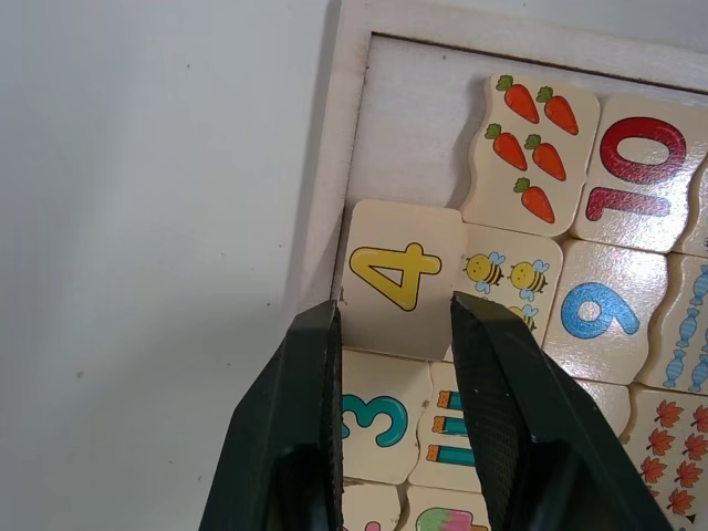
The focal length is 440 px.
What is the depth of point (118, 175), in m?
0.107
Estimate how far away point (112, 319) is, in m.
0.113
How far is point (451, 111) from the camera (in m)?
0.104
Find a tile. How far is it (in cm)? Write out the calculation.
Position in the image: (611, 290)
Edge pixels: (592, 379), (617, 248)
Size in the image = √((617 − 592)² + (379 − 248)²) = 133 px
Physical size ≈ 3.5 cm
Depth = focal length × physical size / size in the image = 440 × 3.5 / 133 = 11.6 cm
